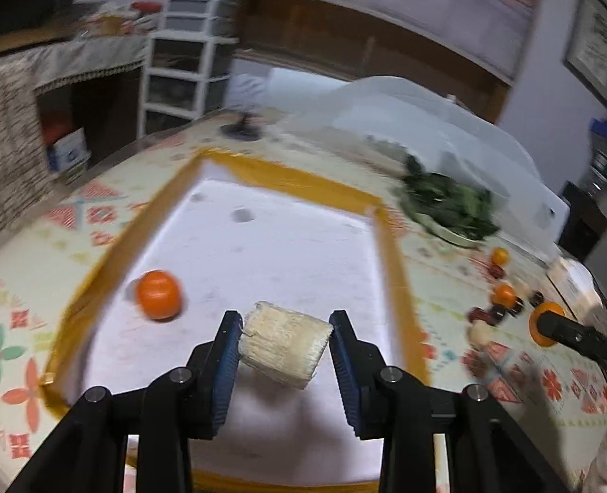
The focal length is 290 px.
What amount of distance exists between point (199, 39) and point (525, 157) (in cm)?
136.3

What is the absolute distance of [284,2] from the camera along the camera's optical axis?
1.208 metres

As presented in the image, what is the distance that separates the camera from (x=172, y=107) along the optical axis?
4.216 ft

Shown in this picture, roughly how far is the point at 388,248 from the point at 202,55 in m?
1.327

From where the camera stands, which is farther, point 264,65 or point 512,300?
point 264,65

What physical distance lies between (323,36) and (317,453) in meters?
1.719

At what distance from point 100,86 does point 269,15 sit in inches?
40.86

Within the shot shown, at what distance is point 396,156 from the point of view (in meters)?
0.629

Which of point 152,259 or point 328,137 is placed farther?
point 328,137

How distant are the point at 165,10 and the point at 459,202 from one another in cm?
155.5

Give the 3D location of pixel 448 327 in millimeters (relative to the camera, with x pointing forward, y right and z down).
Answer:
(278, 156, 87)

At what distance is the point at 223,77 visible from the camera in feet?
4.355

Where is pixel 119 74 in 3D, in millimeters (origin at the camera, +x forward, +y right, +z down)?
(1108, -949, -904)

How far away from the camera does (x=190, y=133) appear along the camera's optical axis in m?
0.451

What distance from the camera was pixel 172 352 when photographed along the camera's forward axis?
0.174 metres

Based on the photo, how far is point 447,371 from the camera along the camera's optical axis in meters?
0.232

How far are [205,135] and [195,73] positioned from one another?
999mm

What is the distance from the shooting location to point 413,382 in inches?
2.78

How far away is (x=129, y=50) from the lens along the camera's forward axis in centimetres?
99.3

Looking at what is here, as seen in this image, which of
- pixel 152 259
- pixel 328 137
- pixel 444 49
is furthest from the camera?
pixel 444 49

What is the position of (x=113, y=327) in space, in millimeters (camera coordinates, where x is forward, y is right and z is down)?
(168, -133, 58)

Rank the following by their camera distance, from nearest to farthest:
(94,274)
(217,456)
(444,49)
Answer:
(217,456), (94,274), (444,49)

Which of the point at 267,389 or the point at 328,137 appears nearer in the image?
the point at 267,389
